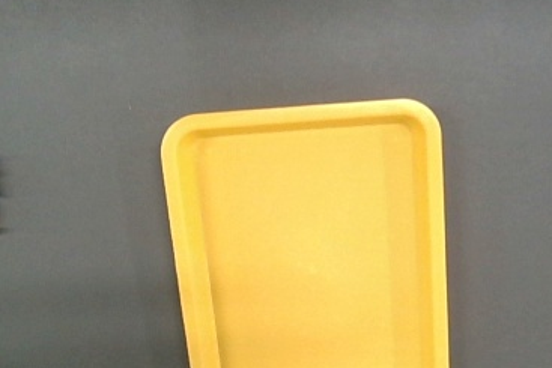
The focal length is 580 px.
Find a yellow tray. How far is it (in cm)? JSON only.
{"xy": [306, 211], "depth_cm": 59.4}
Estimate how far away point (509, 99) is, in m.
0.577
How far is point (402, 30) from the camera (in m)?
0.561
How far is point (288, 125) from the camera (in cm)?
56.4
